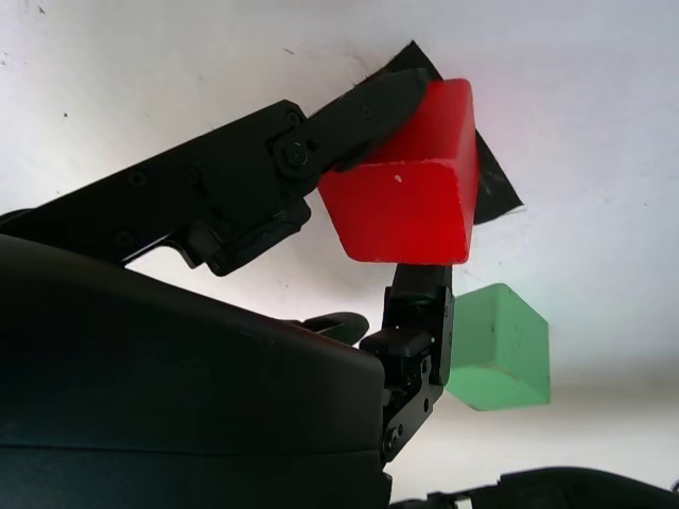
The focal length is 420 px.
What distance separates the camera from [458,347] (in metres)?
0.222

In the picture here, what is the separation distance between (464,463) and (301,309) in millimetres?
328

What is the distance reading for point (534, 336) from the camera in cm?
22.6

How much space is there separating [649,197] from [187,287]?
1.008ft

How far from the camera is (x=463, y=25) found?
5.36 inches

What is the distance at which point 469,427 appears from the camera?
404mm

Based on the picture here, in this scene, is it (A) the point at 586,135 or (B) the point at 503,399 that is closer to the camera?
(A) the point at 586,135

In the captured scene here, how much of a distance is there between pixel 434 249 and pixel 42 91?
0.215 meters

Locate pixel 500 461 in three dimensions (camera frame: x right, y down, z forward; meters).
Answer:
(0.167, 0.227, 0.455)

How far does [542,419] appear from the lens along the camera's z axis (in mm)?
343

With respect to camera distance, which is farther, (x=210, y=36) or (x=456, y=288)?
(x=456, y=288)

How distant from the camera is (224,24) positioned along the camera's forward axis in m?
0.158

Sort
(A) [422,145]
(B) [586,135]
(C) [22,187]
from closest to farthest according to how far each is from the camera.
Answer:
(A) [422,145], (B) [586,135], (C) [22,187]

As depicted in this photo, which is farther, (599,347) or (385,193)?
(599,347)

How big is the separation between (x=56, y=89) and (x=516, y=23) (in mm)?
215

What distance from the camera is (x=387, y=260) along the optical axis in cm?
15.2

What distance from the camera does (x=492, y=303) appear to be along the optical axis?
0.221m

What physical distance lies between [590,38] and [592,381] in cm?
23.0

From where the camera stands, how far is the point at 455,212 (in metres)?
0.128

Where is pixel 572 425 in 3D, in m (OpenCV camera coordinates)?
(0.182, 0.138, 0.336)

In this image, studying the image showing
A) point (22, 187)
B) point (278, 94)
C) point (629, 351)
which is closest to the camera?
point (278, 94)

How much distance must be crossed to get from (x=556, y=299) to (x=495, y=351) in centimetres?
5.3

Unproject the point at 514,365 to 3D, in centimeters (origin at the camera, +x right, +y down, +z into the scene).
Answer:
(8.2, 5.4, 20.5)
